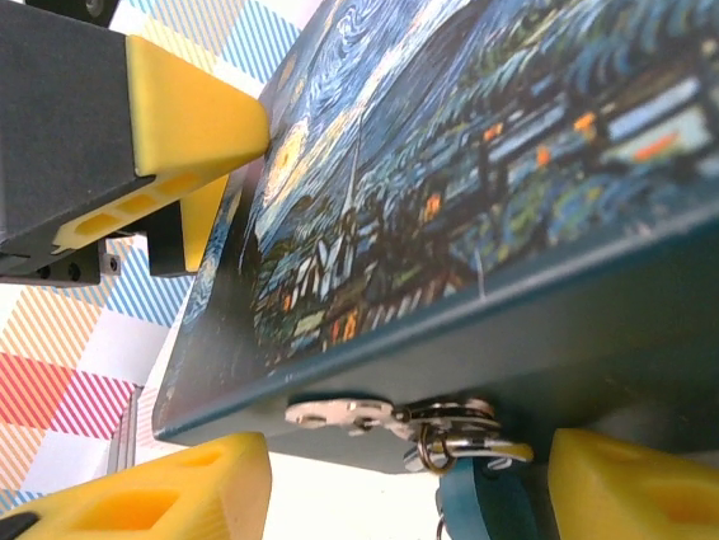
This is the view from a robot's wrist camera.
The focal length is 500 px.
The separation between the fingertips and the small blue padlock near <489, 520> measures twenty-three millimetres.
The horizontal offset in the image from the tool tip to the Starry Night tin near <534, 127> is twelve millimetres right.
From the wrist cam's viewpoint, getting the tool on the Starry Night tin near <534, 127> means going up.
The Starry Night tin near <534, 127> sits fifty-one millimetres from the camera.
